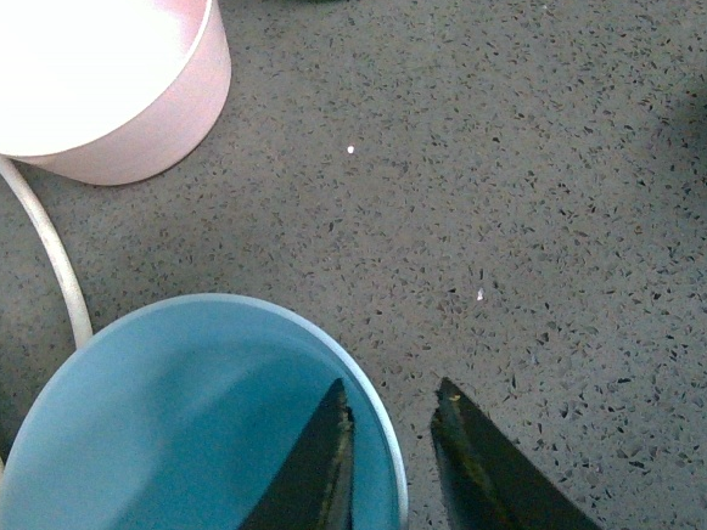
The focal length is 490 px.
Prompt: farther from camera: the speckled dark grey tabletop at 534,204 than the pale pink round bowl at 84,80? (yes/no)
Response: No.

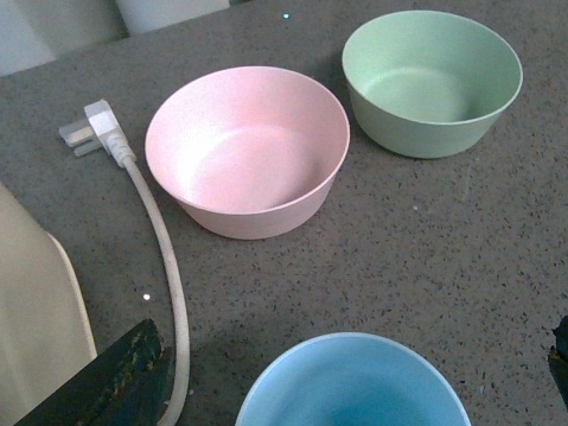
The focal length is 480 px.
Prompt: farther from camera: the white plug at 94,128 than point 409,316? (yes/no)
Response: Yes.

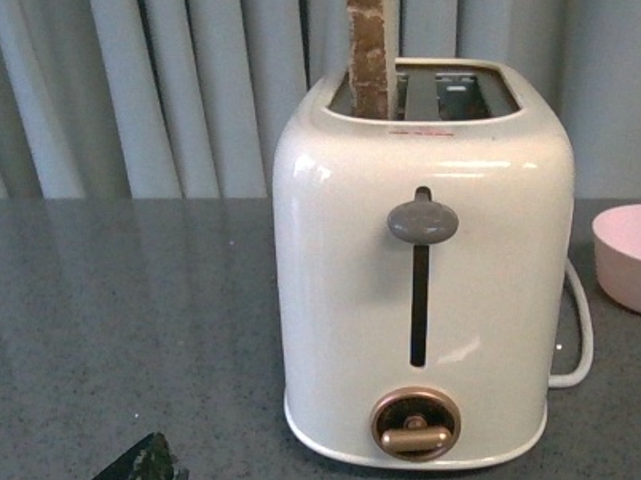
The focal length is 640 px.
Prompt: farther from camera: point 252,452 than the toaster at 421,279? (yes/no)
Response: Yes.

